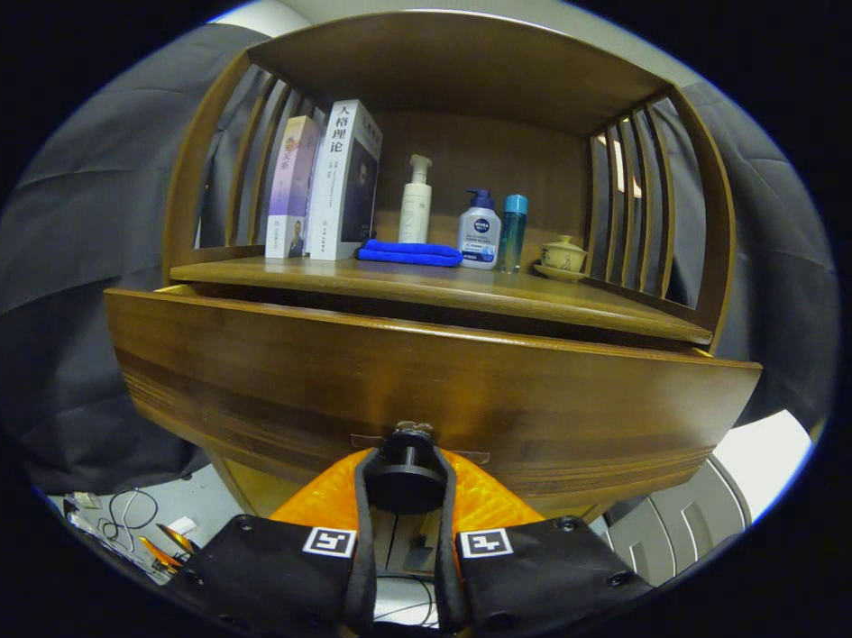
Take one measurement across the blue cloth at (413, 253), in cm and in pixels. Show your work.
True span ≈ 13.0 cm
Endpoints: (360, 249), (460, 257)
Span in the image = sqrt((460 - 360)^2 + (257 - 249)^2) = 100 px
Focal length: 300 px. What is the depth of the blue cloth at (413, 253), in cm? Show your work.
Distance = focal length * true span / span in the image = 300 * 13.0 / 100 = 39.0 cm
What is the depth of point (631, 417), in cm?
12.8
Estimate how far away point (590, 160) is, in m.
0.394
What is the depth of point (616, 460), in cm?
13.8
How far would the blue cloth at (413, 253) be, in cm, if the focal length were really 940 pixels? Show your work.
Distance = focal length * true span / span in the image = 940 * 13.0 / 100 = 122.2 cm
